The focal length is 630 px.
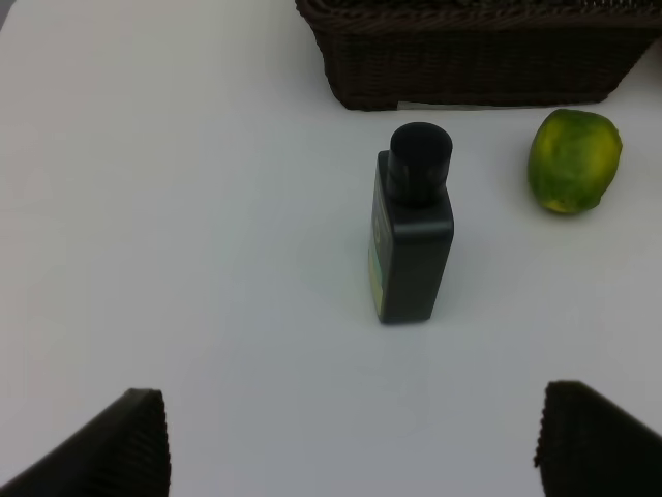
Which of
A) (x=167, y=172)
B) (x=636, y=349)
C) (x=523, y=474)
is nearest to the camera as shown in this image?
(x=523, y=474)

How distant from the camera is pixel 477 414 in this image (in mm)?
378

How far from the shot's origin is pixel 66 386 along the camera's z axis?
0.384 m

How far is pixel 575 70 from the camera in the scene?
49.7 cm

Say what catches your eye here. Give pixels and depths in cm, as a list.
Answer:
- dark brown basket [476, 53]: 47.4 cm
- dark green pump bottle [411, 231]: 33.4 cm
- green round fruit [574, 162]: 43.4 cm

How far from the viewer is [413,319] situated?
407mm

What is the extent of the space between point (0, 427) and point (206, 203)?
0.650ft

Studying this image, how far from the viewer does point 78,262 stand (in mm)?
438

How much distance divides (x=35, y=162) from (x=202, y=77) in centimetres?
15.6

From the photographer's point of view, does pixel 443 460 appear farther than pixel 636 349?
No

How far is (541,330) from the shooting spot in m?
0.412

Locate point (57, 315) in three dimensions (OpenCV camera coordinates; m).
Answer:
(-0.182, 0.041, 0.413)

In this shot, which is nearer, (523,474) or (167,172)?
(523,474)

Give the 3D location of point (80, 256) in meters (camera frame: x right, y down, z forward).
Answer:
(-0.179, 0.003, 0.441)

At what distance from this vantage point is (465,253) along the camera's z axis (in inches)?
17.63

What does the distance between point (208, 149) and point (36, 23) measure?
0.243 meters

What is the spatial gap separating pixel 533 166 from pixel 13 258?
0.372 m

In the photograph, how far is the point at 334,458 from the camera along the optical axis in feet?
1.185
